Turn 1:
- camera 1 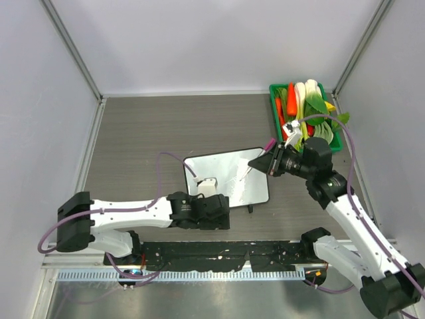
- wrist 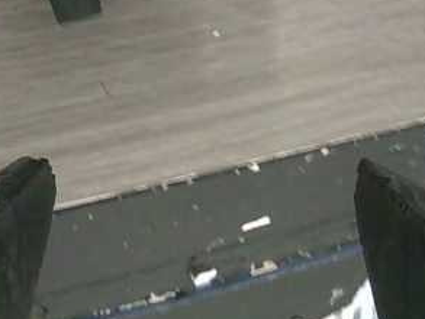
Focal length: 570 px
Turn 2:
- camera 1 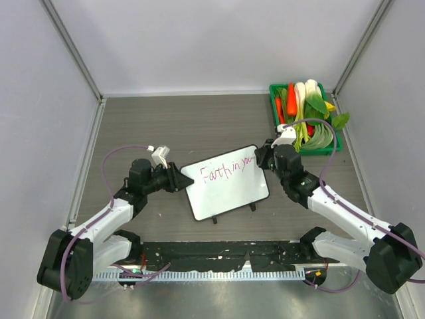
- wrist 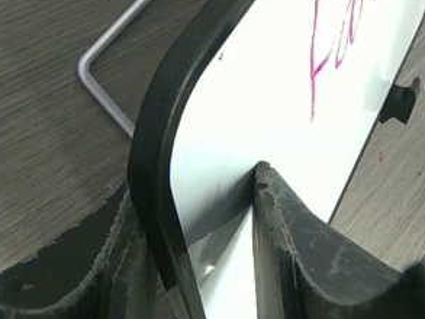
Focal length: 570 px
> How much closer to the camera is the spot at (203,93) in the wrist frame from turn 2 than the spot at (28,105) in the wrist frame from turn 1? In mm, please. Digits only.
90
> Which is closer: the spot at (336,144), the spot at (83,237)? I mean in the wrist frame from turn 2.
spot at (83,237)
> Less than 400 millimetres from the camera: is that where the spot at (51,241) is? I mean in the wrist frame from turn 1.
yes
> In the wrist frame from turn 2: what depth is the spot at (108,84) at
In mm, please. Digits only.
245
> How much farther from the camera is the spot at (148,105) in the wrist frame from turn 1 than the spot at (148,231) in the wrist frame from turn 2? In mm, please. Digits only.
93
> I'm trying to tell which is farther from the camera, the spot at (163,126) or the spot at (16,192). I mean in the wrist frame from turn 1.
spot at (163,126)
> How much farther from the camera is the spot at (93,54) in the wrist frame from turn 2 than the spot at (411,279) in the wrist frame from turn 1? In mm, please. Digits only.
126
